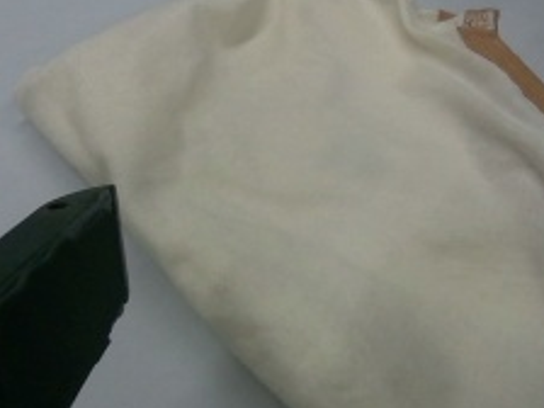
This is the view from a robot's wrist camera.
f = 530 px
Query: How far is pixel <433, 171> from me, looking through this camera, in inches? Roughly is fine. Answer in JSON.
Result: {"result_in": 6}
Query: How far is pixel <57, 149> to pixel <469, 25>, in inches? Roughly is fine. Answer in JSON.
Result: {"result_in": 6}
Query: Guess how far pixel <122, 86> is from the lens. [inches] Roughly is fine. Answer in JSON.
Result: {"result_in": 6}
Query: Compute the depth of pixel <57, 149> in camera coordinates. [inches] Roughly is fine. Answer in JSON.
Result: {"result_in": 7}
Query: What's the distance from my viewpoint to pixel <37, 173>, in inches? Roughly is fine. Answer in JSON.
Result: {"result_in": 7}
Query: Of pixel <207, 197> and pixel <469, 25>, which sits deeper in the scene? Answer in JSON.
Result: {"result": "pixel <469, 25>"}
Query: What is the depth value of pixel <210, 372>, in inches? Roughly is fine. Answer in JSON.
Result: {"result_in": 6}
